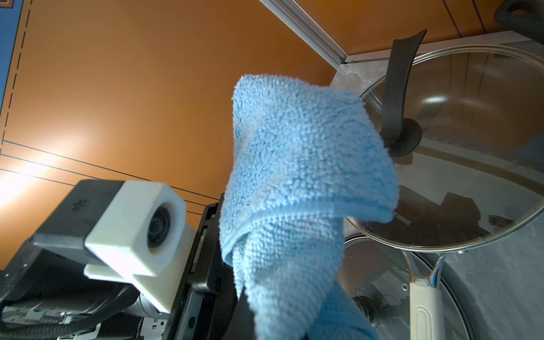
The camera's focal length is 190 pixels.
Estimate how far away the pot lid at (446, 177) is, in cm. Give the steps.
Physical size ~ 28.4 cm
Edges: (446, 48), (446, 251)
Size in pixels = 251 - 48 = 203 px
Distance = focal length * physical size / size in pixels = 190 * 28.4 / 203 = 26.6 cm
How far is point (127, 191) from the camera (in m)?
0.084
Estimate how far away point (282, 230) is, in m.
0.063
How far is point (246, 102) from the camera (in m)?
0.093
